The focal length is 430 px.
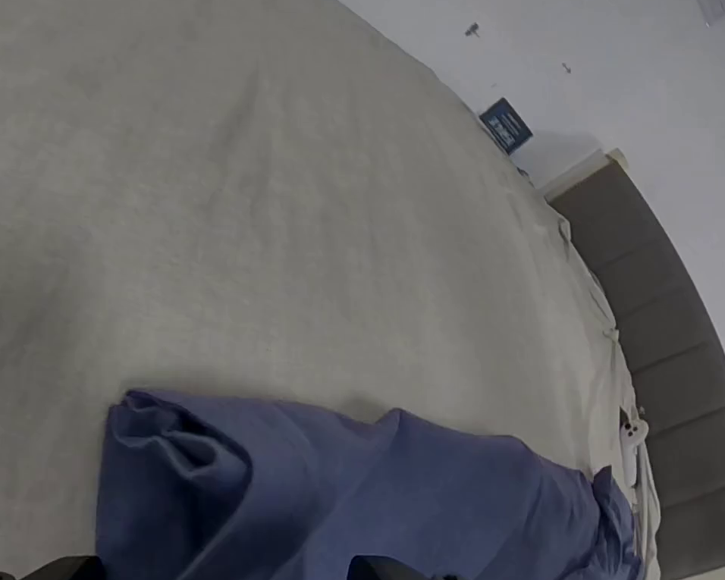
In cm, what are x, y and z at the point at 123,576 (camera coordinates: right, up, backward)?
(-6.1, -7.8, -8.5)

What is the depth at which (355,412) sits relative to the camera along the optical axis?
0.182m

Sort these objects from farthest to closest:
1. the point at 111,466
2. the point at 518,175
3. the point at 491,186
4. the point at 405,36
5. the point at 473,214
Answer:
the point at 518,175 > the point at 405,36 > the point at 491,186 > the point at 473,214 > the point at 111,466

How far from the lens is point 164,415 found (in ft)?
0.372

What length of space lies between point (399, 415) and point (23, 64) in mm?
235

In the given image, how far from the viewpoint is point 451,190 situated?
479 mm

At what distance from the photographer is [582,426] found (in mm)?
530

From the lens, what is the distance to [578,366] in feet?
2.058

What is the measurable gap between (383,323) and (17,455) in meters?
0.184

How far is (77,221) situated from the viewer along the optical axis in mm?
122

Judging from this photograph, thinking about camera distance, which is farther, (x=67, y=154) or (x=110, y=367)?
(x=67, y=154)

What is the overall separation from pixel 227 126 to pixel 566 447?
449 mm

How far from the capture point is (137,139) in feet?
0.530

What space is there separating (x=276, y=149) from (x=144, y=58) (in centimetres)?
9.1

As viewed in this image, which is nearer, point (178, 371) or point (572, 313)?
point (178, 371)

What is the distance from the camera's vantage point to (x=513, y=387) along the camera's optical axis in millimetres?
359

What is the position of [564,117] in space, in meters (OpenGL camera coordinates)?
(0.654, 0.544, -1.233)

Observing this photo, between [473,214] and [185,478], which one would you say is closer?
[185,478]

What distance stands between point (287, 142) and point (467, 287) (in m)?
0.192

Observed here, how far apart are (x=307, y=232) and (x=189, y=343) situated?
101 mm

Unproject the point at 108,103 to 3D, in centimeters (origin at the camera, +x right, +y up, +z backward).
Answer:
(-10.5, 9.0, -16.0)

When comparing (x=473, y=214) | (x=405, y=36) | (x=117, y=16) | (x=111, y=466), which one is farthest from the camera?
(x=405, y=36)

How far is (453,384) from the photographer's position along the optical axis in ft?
0.876
